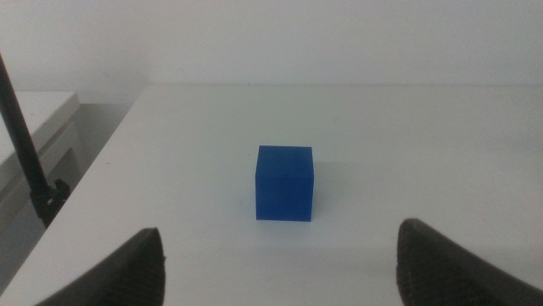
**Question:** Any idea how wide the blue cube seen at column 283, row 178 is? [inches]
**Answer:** I'd estimate 1.9 inches.

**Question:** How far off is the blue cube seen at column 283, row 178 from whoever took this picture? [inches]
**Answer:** Roughly 12.8 inches from the viewpoint.

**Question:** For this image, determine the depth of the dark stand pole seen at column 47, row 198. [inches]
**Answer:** Around 18.5 inches.

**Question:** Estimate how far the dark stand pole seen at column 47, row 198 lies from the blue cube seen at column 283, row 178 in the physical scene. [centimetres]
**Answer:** I get 32.2 centimetres.

